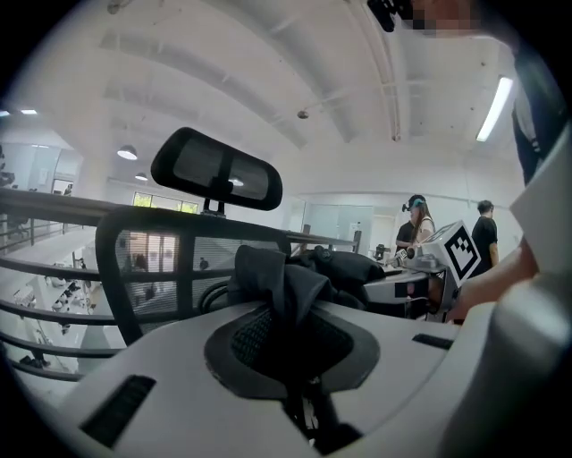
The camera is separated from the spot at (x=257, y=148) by 155 inches.
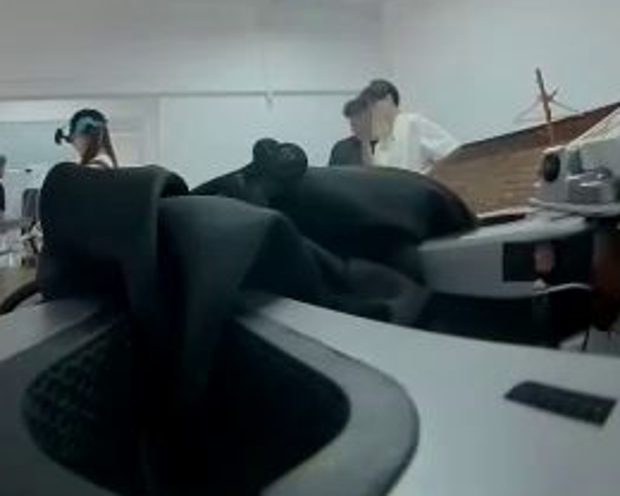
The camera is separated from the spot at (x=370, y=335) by 4 inches.
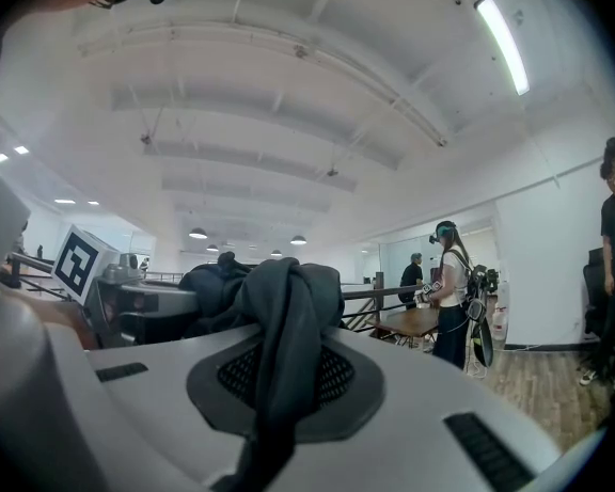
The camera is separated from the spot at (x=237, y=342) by 3 inches.
